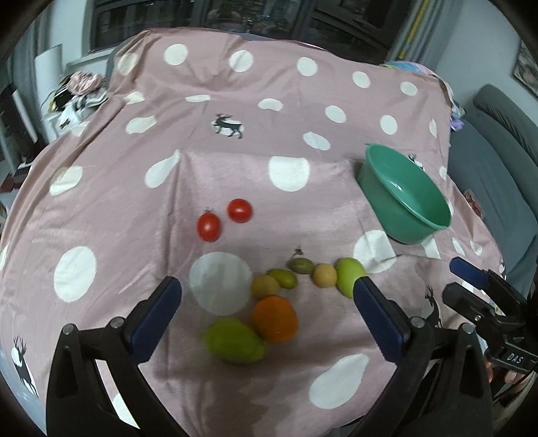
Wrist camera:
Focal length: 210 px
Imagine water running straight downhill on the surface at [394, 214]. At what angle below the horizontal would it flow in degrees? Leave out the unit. 79
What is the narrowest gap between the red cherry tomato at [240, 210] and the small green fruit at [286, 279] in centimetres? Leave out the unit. 6.7
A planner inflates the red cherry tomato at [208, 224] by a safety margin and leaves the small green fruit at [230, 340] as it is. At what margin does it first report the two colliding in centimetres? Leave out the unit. 8.9
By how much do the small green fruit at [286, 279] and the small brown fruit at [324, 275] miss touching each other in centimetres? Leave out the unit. 2.1
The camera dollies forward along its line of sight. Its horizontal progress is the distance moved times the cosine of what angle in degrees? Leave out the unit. 50
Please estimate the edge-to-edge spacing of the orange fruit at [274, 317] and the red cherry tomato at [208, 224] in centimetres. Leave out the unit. 8.5
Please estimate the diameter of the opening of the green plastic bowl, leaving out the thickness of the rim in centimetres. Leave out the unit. 19.8
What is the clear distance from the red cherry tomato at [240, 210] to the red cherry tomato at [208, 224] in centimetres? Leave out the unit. 2.2
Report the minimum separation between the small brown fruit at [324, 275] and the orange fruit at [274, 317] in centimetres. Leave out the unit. 5.5
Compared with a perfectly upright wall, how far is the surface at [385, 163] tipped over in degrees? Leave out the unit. 13
